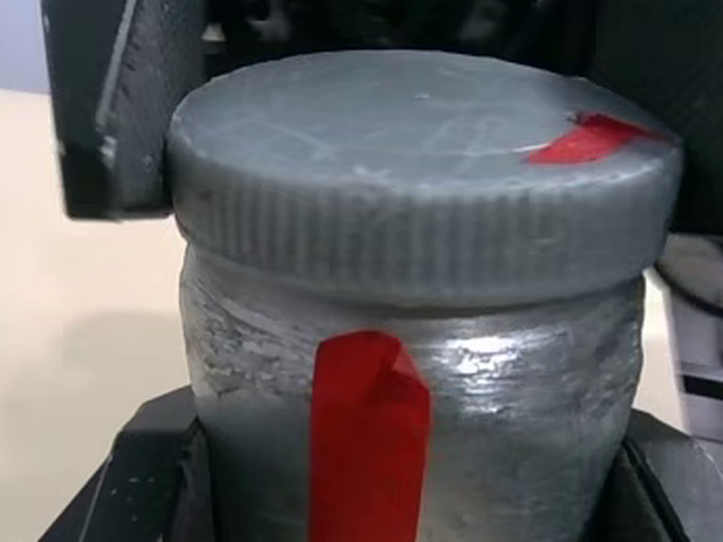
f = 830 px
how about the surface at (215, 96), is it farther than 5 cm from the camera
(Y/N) Y.
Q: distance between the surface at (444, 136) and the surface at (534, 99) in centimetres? Approx. 1.5 cm.
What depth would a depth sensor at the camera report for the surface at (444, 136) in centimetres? Approx. 6.9 cm.
